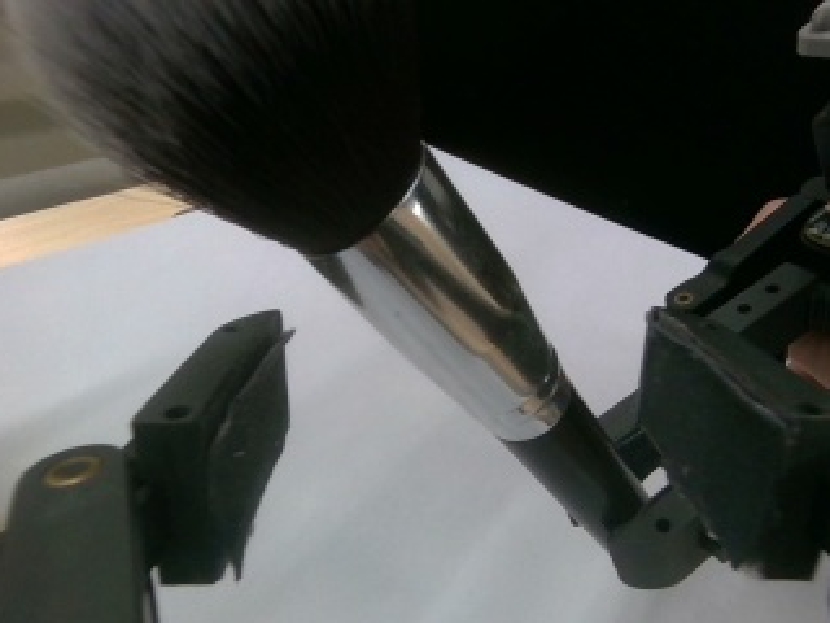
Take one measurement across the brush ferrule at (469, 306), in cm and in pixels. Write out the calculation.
True size ≈ 1.9 cm
Edge pixels: (411, 360), (509, 271)
Size in pixels = √((509 - 411)² + (360 - 271)²) = 132 px
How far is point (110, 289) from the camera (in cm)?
32.6
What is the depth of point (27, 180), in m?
1.366
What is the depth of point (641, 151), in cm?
90.6
